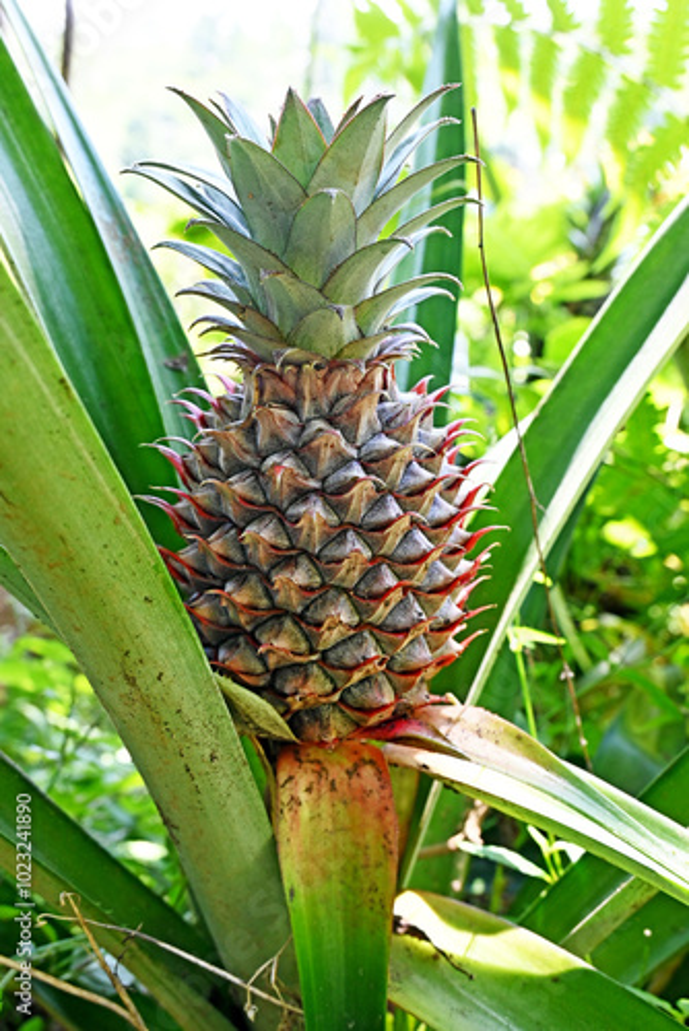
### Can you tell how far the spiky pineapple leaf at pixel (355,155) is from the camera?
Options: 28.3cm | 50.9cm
50.9cm

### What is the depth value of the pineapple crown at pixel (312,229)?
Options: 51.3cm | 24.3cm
51.3cm

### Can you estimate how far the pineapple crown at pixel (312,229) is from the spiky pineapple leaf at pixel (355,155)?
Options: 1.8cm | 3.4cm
3.4cm

